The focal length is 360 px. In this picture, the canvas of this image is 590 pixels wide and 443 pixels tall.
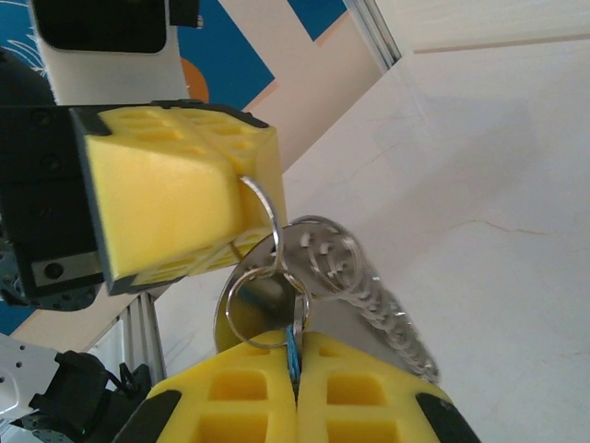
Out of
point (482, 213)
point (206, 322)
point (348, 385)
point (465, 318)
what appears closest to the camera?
point (348, 385)

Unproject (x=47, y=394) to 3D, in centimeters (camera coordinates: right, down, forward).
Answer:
(-26.1, 18.4, 38.2)

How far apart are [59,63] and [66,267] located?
0.072 meters

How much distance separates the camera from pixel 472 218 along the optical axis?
1.253 ft

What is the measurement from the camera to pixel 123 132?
90 millimetres

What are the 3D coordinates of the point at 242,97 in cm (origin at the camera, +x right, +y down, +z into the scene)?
(-9.7, -24.0, 70.1)

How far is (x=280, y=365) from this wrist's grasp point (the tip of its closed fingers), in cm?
2.1

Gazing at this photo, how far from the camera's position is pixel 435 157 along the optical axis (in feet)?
1.572

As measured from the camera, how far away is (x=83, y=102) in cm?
13.2

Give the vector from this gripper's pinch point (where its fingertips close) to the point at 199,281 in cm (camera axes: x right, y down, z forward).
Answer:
(-16.6, 7.3, 54.5)

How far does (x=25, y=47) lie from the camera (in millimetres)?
543

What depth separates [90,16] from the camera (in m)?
0.120

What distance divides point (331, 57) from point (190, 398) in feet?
2.580

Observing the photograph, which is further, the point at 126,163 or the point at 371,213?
the point at 371,213

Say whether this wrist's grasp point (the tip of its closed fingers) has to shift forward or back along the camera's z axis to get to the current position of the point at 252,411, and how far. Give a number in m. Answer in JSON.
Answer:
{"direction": "back", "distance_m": 0.035}

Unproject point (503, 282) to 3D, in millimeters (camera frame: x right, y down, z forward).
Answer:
(186, 54, 318)

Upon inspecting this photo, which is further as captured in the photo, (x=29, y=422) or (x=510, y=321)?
(x=29, y=422)

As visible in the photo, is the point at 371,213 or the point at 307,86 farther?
the point at 307,86

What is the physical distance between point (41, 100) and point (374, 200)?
0.396m

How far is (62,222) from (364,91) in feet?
2.559

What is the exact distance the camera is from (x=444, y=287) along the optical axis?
0.349 meters

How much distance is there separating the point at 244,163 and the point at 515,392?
286 mm

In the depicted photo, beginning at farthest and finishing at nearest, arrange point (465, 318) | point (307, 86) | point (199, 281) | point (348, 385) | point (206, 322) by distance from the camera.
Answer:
point (307, 86) → point (199, 281) → point (206, 322) → point (465, 318) → point (348, 385)

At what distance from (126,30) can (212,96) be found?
58.2 cm

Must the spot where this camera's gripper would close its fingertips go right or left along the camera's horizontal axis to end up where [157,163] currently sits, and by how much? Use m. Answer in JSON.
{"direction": "left", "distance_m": 0.031}

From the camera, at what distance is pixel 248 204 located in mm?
77

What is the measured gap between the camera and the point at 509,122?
0.438m
